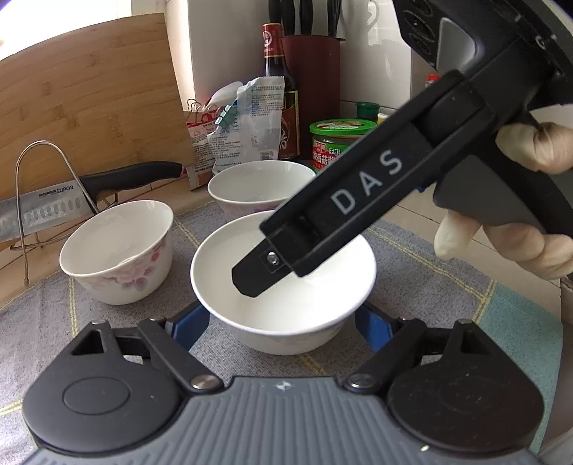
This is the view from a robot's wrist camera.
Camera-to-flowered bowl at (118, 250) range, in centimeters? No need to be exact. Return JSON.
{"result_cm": 23}
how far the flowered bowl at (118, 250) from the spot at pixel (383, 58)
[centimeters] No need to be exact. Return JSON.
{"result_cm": 48}
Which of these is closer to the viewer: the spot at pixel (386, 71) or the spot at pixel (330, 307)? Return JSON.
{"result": "spot at pixel (330, 307)"}
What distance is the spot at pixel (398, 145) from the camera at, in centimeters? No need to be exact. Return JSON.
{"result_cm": 6}
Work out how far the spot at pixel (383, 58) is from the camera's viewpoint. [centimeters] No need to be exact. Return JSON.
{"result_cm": 36}
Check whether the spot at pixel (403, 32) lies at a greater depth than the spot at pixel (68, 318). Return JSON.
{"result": false}
